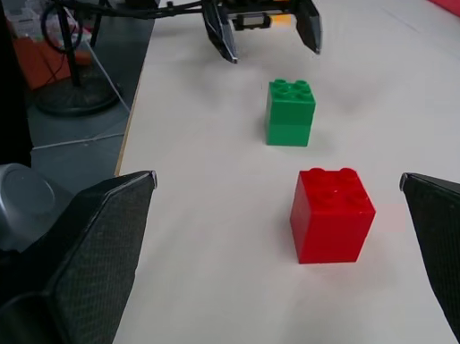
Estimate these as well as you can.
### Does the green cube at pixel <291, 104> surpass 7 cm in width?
No.

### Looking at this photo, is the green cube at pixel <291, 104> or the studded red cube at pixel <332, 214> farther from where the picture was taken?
The green cube.

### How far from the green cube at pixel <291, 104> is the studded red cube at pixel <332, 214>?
10.5 cm.

